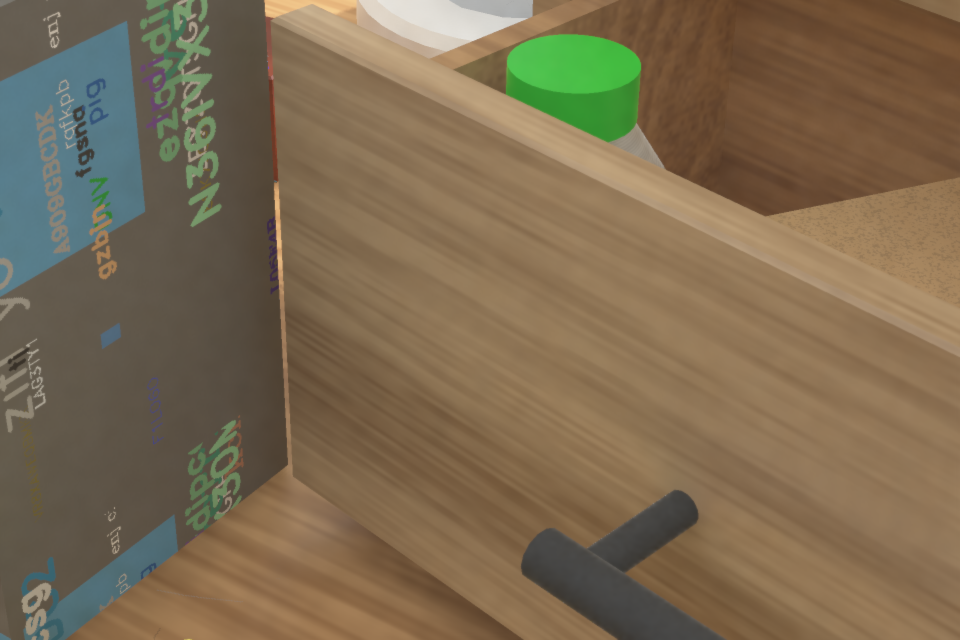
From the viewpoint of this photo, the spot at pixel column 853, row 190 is 0.50 metres away.
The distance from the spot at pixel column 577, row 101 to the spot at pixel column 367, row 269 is 0.06 metres.
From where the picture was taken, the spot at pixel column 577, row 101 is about 0.40 metres away.
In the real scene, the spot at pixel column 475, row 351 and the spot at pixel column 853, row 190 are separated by 0.16 metres, point to point.
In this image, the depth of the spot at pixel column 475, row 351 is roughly 0.39 metres.
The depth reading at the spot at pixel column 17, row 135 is 0.37 metres.
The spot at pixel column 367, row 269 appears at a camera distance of 0.41 metres.
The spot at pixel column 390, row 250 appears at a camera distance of 0.40 metres.
